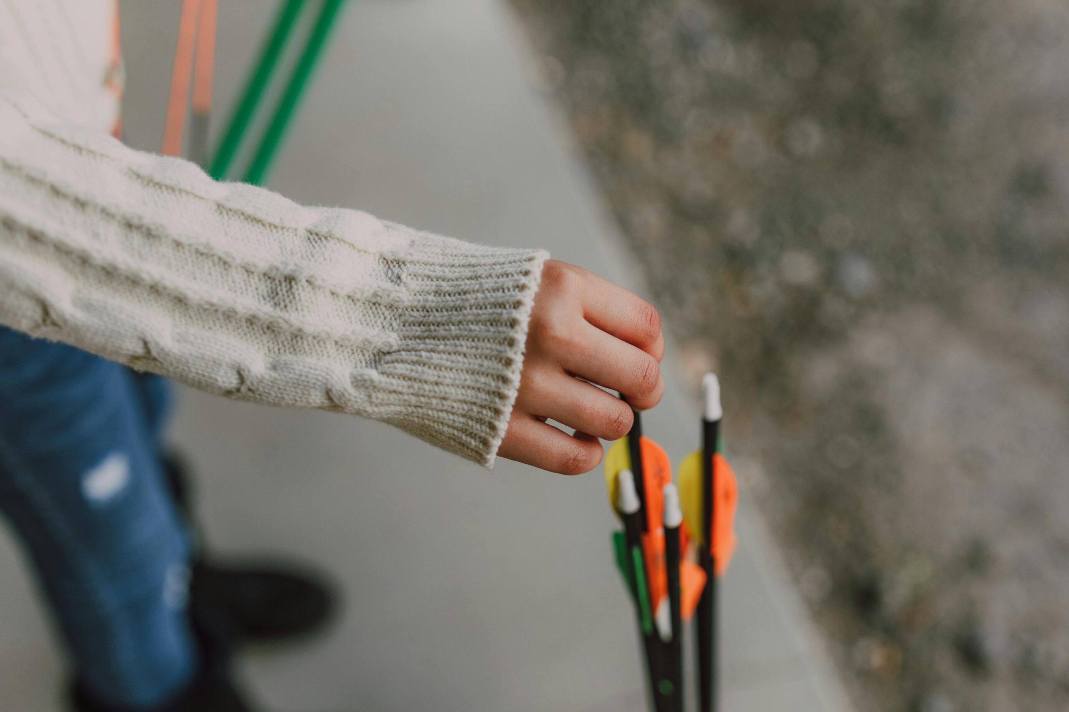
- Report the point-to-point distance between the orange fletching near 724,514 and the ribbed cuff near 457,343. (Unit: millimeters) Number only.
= 157
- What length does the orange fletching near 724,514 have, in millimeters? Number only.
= 52
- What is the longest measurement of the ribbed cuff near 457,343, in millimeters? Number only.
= 76
